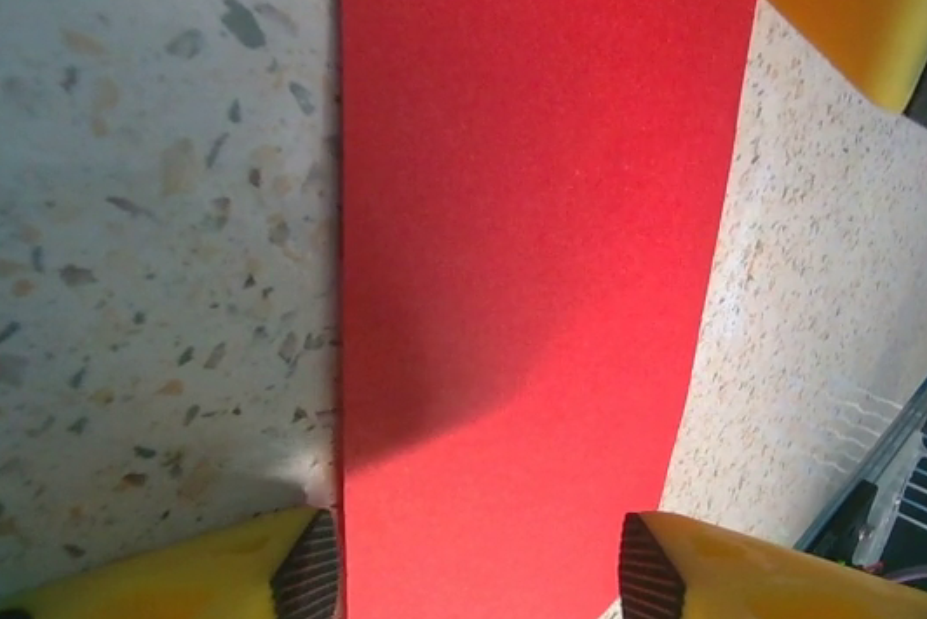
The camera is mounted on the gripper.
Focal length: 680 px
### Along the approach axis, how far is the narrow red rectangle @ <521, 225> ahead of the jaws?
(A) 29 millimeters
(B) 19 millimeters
A

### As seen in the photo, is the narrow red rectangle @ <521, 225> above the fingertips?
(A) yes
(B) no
A

